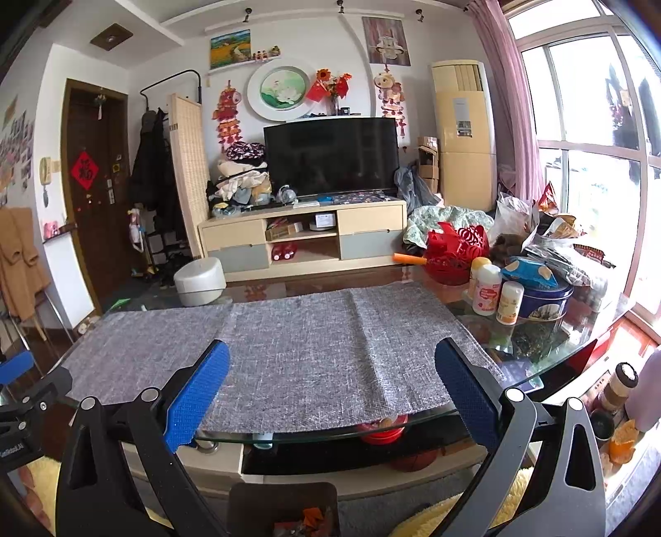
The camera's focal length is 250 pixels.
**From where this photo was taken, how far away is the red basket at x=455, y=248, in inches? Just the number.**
24.1

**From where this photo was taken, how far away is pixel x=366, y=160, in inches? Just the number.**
75.8

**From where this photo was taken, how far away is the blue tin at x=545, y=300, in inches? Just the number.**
15.6

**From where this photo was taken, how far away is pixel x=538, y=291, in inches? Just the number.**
15.6

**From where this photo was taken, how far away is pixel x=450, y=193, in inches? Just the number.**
70.6

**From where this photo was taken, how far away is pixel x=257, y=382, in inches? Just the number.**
15.0

